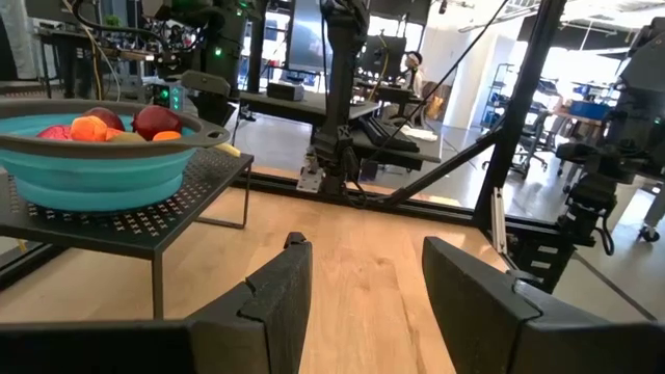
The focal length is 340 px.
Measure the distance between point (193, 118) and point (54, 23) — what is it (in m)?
4.45

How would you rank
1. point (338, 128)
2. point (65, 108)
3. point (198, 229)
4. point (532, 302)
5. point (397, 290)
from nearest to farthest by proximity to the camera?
point (532, 302) → point (65, 108) → point (397, 290) → point (198, 229) → point (338, 128)

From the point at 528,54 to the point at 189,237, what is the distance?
28.50 inches

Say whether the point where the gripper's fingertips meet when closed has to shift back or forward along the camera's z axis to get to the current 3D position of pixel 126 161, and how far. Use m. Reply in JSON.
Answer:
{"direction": "forward", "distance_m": 0.170}

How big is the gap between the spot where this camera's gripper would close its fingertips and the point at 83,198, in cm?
29.3

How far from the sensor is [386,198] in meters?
0.79

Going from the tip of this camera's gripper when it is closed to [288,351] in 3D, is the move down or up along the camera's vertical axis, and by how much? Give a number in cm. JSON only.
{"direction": "down", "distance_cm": 1.7}

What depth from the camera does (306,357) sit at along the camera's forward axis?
36.7 centimetres

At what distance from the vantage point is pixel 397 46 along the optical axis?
350.2cm

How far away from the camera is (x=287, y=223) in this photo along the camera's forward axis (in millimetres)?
656

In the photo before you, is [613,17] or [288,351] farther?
[613,17]

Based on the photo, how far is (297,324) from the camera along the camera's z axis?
83mm

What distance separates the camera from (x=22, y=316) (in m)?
0.36

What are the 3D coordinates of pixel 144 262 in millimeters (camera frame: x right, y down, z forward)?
(-269, 102, 472)

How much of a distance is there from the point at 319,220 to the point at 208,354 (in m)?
0.65

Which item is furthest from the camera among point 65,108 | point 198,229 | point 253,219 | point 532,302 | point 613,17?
point 613,17

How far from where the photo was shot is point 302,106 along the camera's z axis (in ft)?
3.87

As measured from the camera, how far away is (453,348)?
84 mm

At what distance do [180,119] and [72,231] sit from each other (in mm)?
175

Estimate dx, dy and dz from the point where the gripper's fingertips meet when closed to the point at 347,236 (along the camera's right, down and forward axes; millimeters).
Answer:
(13, 69, 536)

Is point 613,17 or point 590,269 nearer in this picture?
point 590,269

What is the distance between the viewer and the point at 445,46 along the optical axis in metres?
4.61

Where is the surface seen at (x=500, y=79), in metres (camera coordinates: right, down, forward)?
(2.277, -1.529, 4.609)

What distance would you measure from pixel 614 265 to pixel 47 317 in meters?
3.44

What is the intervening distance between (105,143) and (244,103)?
1.04 meters

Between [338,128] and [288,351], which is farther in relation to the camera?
[338,128]

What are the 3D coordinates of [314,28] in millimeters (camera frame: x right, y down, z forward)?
(-72, -559, 1157)
